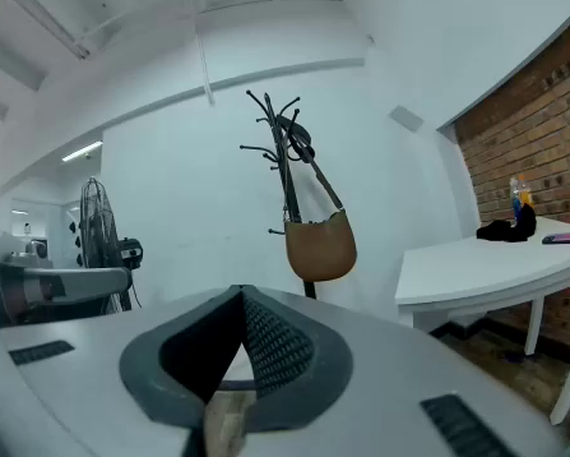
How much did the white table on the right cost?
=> Can't tell from the photo.
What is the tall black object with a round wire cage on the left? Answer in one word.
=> Fan
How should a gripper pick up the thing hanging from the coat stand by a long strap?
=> Grasp it by the strap and lift it clear of the hook before pulling it away.
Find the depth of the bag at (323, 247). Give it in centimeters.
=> 74.6 centimetres
